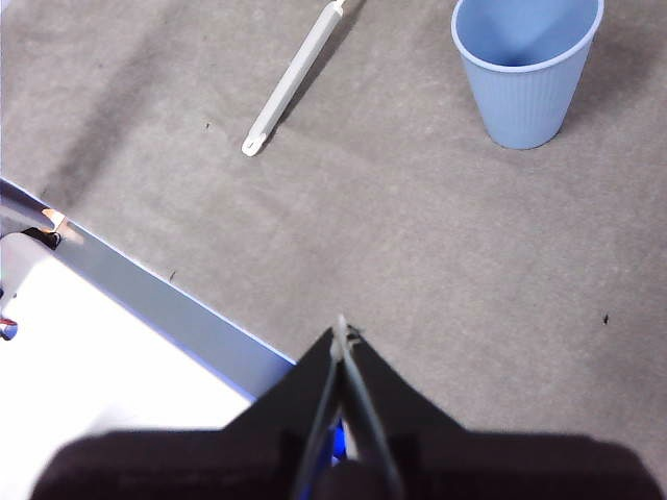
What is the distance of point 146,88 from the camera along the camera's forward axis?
0.53 metres

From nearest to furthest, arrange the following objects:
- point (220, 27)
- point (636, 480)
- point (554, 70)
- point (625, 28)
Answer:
point (636, 480), point (554, 70), point (625, 28), point (220, 27)

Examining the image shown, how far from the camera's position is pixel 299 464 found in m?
0.07

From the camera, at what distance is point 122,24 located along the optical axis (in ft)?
1.90

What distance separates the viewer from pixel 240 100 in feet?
1.56

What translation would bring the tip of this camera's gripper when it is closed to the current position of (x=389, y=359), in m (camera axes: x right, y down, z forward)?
(0.035, 0.056, 0.211)

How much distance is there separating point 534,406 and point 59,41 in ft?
2.27

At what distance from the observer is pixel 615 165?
1.095 feet

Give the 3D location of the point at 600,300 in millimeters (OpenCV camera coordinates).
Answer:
(170, 34, 310)

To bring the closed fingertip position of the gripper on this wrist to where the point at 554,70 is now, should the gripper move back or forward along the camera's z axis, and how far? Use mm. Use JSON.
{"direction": "forward", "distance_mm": 121}

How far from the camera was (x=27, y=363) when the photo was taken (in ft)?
1.50

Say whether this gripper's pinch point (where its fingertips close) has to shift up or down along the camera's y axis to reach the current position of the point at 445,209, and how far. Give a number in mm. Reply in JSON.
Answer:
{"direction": "up", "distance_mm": 56}

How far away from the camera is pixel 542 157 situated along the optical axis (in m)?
0.35

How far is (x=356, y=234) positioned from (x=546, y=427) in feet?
0.63

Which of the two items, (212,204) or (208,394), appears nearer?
(208,394)

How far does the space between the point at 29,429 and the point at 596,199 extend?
1.697 ft

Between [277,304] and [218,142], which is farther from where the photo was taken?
[218,142]

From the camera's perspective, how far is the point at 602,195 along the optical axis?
0.33 meters

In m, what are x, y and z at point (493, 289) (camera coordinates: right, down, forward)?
(0.108, 0.029, 0.335)

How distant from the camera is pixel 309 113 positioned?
1.443ft

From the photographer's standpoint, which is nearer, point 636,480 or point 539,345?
point 636,480

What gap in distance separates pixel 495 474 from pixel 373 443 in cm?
3.3

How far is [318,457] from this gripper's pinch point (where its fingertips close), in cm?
4.5

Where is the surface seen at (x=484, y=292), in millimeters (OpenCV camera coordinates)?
(102, 31, 337)

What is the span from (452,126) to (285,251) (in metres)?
0.17

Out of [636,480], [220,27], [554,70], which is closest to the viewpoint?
[636,480]

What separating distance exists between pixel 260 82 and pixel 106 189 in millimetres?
197
